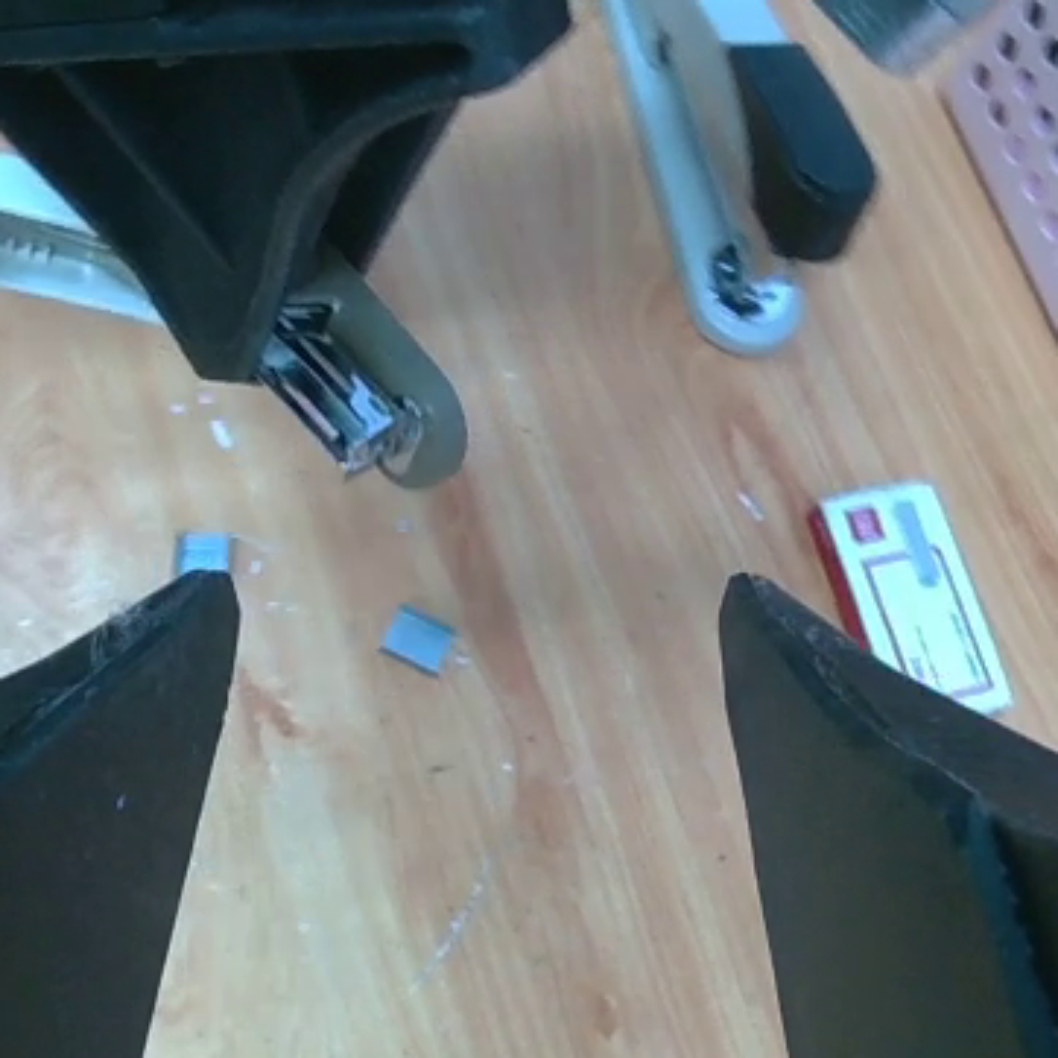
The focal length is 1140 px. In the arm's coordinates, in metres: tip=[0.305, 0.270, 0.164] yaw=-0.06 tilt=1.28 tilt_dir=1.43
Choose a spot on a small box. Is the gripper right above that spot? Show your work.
Small box: at (887, 542)
Spot straight below the gripper: (338, 759)
Error right in the image ≈ 0.150 m
Error up in the image ≈ 0.064 m
Image right, in the arm's axes = (cos(yaw), sin(yaw)) = (cos(-0.06), sin(-0.06)) = (0.998, -0.060)
Image up, in the arm's axes = (-sin(yaw), cos(yaw)) = (0.060, 0.998)
Move = error right × image right + error up × image up = 0.150 × (0.998, -0.060) + 0.064 × (0.060, 0.998) = (0.154, 0.055) m
Target = tip + move = (0.305, 0.270) + (0.154, 0.055) = (0.459, 0.325) m
Distance to move = √(0.154² + 0.055²) = 0.164 m
Lined up (within 0.02 m)? 0.164 ≥ 0.02, so no
